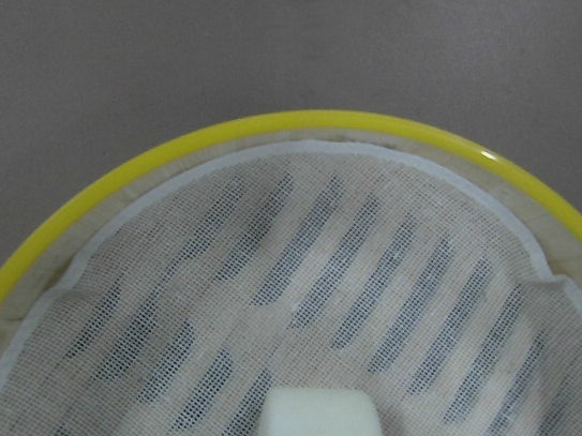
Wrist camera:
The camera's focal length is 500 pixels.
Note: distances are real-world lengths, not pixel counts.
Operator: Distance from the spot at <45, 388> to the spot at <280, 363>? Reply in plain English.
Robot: Roughly 0.076 metres.
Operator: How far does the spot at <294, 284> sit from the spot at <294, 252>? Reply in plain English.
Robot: Roughly 0.011 metres in a straight line.
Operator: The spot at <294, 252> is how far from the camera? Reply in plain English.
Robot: I'd say 0.177 metres.
